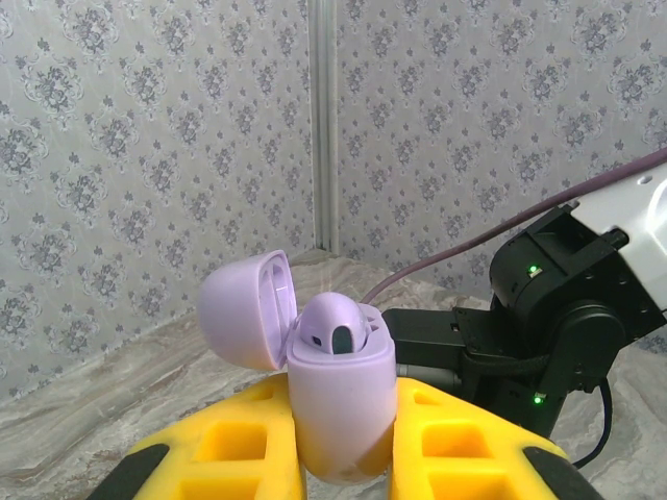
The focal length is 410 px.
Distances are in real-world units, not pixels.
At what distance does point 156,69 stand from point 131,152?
0.125m

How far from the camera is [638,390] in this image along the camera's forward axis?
516 millimetres

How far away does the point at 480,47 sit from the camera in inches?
25.88

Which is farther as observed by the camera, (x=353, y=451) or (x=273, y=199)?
(x=273, y=199)

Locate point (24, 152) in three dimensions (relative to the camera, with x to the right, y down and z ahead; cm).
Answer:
(-37.2, -11.6, 47.8)

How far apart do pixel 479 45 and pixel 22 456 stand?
82.4 centimetres

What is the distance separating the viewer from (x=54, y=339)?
551 mm

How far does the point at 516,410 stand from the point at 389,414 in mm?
214

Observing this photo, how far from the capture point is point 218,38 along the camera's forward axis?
647 mm

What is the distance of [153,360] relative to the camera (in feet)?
1.894

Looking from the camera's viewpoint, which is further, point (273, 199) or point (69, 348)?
point (273, 199)

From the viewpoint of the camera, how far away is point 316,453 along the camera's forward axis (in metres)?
0.071

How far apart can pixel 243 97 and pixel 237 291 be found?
0.715m

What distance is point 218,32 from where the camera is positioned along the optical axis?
64.5 cm

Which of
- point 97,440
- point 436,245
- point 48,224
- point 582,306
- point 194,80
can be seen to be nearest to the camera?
point 582,306

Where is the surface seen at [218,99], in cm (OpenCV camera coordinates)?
(-19.9, -25.1, 67.4)

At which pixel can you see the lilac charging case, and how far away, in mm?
(339, 401), 67 mm

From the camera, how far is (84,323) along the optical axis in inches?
22.81
